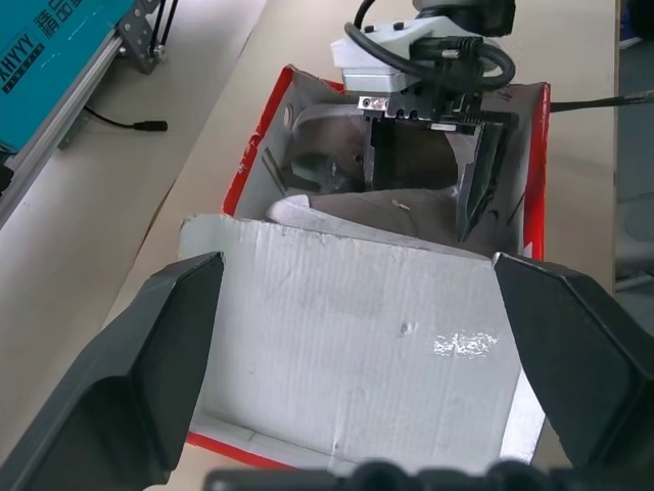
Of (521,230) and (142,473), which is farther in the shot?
(521,230)

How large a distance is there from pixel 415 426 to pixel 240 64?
1.325ft

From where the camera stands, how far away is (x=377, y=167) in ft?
0.969

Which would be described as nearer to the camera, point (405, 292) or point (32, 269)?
point (405, 292)

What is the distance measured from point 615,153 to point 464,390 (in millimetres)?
243

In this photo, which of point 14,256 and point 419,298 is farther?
point 14,256

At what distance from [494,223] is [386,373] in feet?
0.423

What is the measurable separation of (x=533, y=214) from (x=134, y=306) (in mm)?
231

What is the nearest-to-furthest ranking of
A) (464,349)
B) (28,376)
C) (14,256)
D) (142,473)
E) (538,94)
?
(142,473)
(464,349)
(538,94)
(28,376)
(14,256)

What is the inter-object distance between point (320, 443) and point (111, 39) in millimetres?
432

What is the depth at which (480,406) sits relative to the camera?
0.238 meters

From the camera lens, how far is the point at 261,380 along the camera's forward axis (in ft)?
0.905

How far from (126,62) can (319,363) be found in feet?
1.421

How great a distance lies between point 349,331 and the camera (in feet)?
0.833

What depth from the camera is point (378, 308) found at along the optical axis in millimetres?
247

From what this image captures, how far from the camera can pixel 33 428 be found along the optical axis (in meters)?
0.060

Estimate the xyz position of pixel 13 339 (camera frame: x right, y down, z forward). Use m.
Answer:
(-0.274, 0.080, 0.346)

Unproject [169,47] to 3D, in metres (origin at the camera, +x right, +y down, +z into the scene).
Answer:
(-0.190, -0.242, 0.477)

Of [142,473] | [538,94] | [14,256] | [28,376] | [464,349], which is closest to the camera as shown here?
[142,473]

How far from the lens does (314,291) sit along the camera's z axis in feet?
0.838

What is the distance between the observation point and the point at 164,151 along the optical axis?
411 millimetres

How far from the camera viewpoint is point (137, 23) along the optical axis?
42.8 cm

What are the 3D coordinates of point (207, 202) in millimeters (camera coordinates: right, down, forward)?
(-111, -43, 377)
